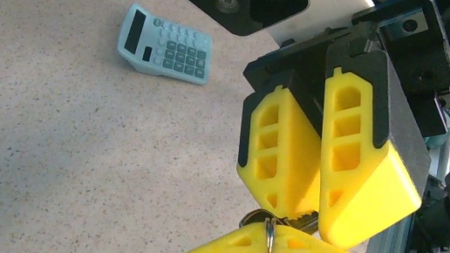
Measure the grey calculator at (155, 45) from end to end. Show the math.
Real span ≈ 14.4 cm
Endpoints: (120, 30), (208, 68)
Span in the image = √((208 − 120)² + (68 − 30)²) = 96 px
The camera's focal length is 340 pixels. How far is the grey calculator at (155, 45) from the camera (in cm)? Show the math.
Depth = focal length × real span ÷ span in the image = 340 × 14.4 ÷ 96 = 51.0 cm
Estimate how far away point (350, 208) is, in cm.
10.8
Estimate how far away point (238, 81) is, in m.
0.582
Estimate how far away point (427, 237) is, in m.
0.492
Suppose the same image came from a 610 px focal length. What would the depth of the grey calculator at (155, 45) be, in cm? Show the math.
Depth = focal length × real span ÷ span in the image = 610 × 14.4 ÷ 96 = 91.5 cm
